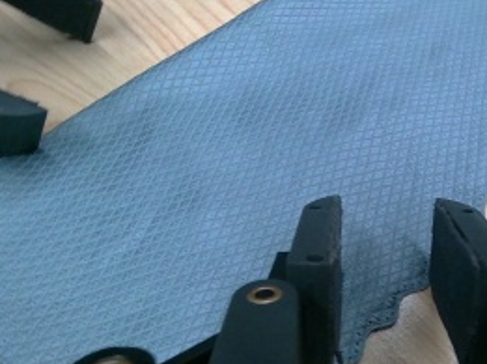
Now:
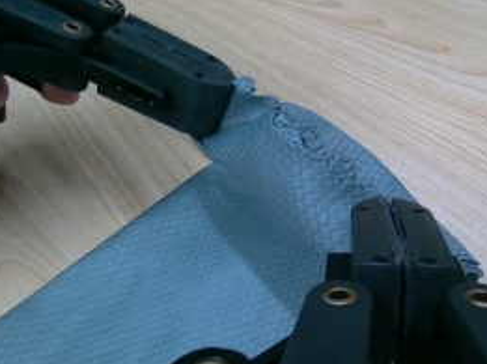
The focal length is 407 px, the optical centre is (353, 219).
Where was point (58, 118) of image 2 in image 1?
out of view
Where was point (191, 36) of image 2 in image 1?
out of view
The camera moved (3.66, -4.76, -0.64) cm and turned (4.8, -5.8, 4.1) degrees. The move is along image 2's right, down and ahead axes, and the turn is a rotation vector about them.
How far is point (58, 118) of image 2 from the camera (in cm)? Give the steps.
In image 1: out of view, so can't triangulate
Estimated depth ≈ 22.3 cm
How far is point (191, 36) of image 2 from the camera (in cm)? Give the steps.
In image 1: out of view, so can't triangulate
Estimated depth ≈ 25.6 cm
